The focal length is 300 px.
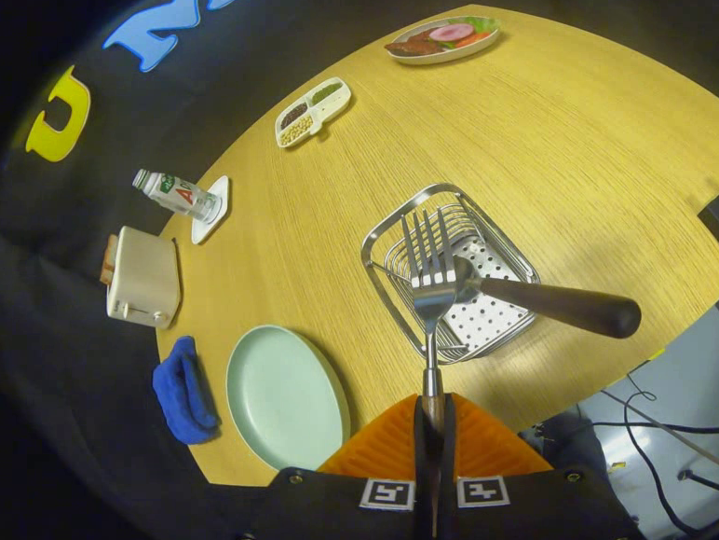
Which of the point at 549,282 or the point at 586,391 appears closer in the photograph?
the point at 586,391

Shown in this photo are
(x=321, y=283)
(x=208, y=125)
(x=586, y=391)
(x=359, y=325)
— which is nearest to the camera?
(x=586, y=391)

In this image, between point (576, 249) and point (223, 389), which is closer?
point (576, 249)

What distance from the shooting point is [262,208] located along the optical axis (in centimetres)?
47.3

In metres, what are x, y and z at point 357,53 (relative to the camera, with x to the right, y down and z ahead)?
(-0.057, -0.603, 0.551)

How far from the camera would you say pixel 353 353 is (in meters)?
0.285

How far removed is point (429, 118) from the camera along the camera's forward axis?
0.333m

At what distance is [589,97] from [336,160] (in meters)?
0.350

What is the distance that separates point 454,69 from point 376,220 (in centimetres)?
31.4

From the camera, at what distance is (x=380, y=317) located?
28.3 cm

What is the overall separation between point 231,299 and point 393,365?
0.986ft

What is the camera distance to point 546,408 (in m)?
0.169

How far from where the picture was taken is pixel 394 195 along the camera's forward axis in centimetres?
32.2

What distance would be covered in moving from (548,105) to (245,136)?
691 mm

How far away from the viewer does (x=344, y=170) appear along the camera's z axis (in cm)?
38.7

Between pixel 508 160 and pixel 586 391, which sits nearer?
pixel 586 391

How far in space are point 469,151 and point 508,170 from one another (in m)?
0.054

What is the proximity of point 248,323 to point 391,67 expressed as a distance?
549 mm

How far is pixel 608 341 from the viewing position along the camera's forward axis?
15.8cm

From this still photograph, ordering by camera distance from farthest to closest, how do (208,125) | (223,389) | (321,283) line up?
(208,125), (223,389), (321,283)

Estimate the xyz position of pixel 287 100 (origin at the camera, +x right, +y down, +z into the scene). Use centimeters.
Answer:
(-21.3, -47.1, 61.8)

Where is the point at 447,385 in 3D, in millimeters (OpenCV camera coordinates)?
(67, 109, 221)

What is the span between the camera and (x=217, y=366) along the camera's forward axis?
41.6 centimetres
